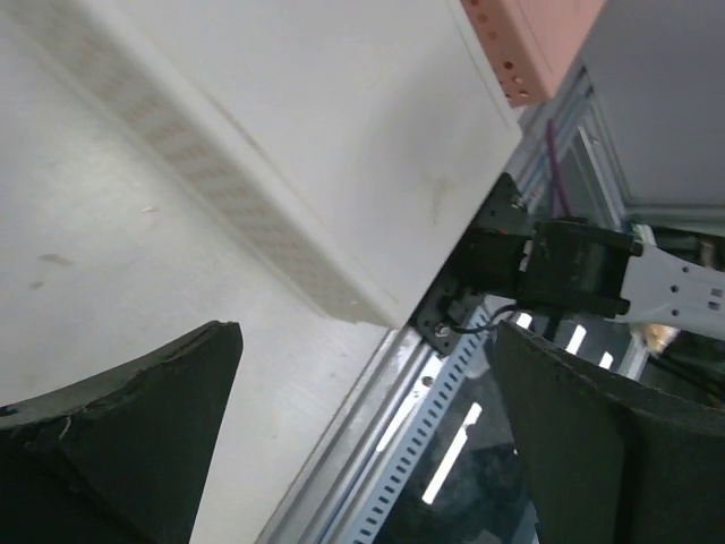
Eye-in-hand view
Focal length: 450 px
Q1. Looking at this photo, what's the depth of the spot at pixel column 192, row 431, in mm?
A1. 114 millimeters

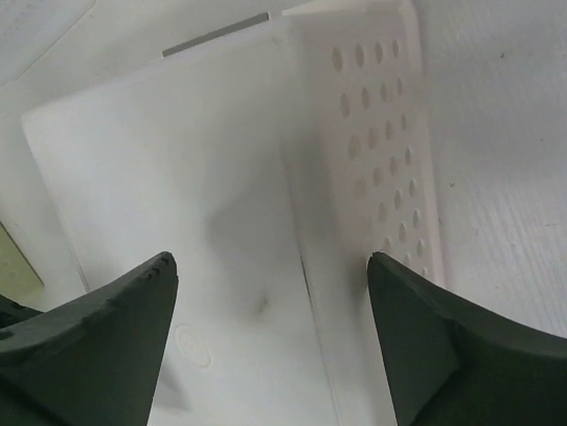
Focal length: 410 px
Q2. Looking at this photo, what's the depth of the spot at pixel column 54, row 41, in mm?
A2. 307 millimeters

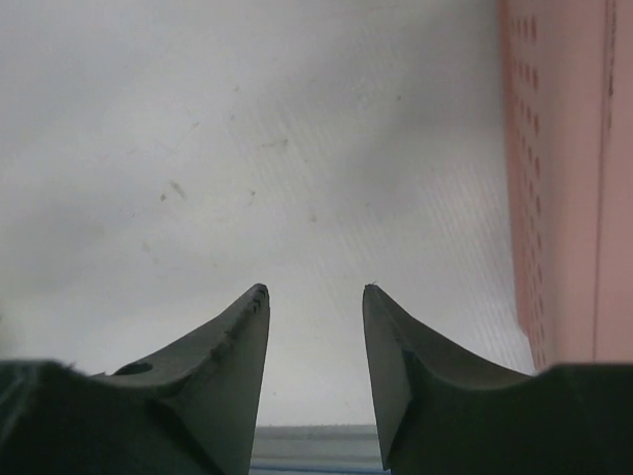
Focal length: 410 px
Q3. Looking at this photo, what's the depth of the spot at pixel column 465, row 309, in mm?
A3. 247 millimeters

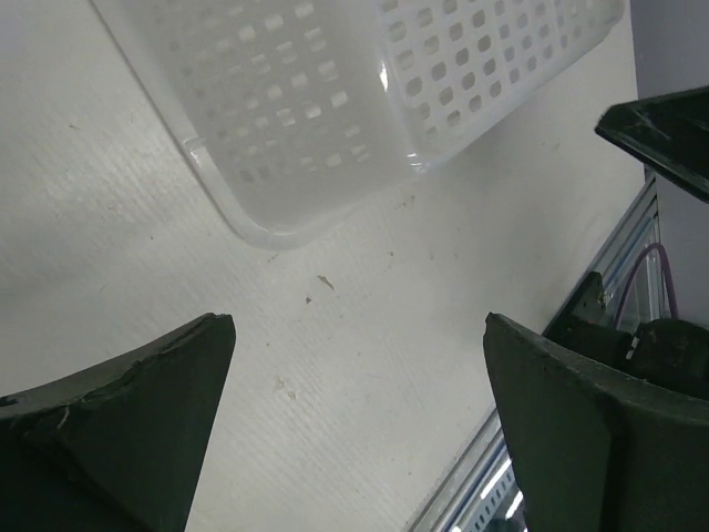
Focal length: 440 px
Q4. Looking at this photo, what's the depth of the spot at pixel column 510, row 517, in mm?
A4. 491 millimeters

